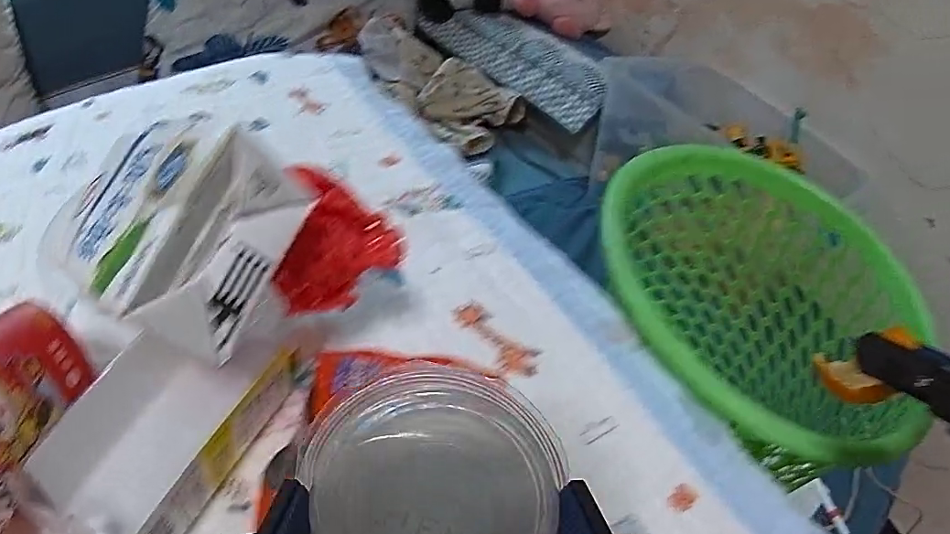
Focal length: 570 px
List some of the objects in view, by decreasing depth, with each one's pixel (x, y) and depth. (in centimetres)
clear plastic storage box: [650, 103], 73.6 cm
green plastic basket: [734, 269], 44.8 cm
orange plastic wrapper: [337, 373], 22.7 cm
red plastic bag: [340, 240], 20.5 cm
white cardboard box: [184, 229], 14.5 cm

